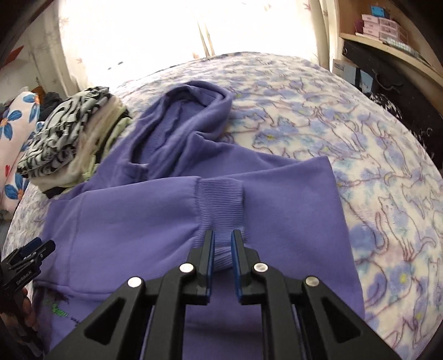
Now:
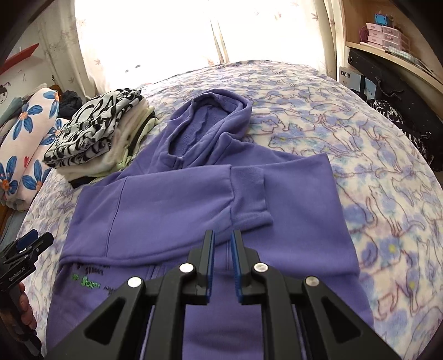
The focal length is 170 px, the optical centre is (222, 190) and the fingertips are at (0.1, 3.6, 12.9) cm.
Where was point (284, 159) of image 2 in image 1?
[272, 164]
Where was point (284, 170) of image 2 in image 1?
[272, 180]
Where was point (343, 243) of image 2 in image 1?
[347, 285]
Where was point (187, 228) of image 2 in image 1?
[143, 265]
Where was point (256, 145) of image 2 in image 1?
[236, 147]
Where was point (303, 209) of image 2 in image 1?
[297, 238]
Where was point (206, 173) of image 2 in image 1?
[166, 189]
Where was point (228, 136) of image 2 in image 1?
[198, 136]
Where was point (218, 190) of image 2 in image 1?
[180, 213]
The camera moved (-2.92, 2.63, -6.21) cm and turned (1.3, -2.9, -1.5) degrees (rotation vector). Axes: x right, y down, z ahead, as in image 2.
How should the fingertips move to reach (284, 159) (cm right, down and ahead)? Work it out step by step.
Match in image 1: (272, 164)
Lens distortion: too large to triangulate
Depth ~ 27.8 cm
Right of the camera ~ 10.8 cm
Down from the camera ~ -5.4 cm
From the fingertips = (right, down, depth) - fingertips = (10.8, -5.4, 27.8) - (0.1, 3.6, 12.9) = (10.7, -9.0, 14.9) cm
Would the fingertips close on that exact spot? no
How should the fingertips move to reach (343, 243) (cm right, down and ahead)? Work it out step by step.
Match in image 1: (347, 285)
Lens distortion: too large to triangulate
Depth ~ 15.7 cm
Right of the camera ~ 14.4 cm
Down from the camera ~ 6.3 cm
From the fingertips = (right, down, depth) - fingertips = (14.4, 6.3, 15.7) - (0.1, 3.6, 12.9) = (14.3, 2.7, 2.8) cm
Would the fingertips close on that exact spot? no
